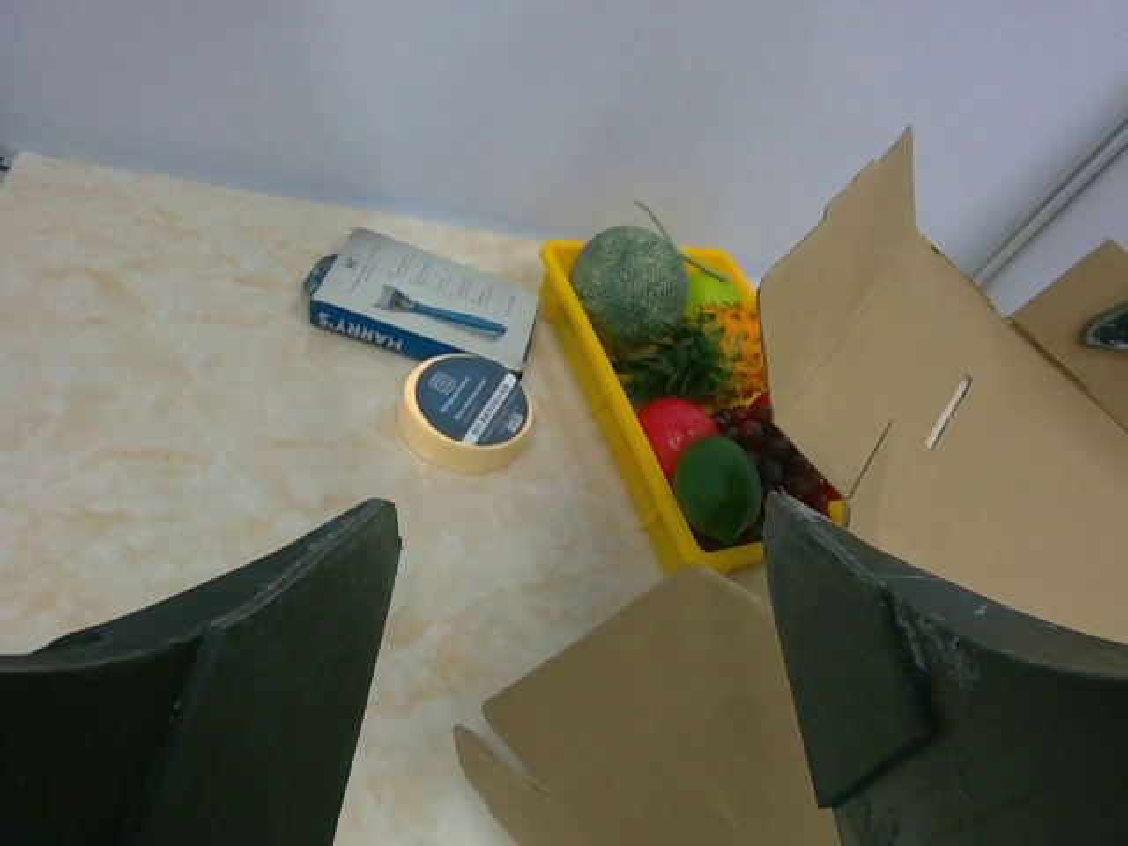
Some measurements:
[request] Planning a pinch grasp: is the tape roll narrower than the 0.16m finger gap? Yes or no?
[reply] Yes.
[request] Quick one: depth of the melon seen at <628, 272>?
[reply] 0.637m.
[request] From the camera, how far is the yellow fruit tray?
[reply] 0.527m.
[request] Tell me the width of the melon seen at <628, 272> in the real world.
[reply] 0.109m.
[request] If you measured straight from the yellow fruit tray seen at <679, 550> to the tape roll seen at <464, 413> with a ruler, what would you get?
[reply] 0.202m.
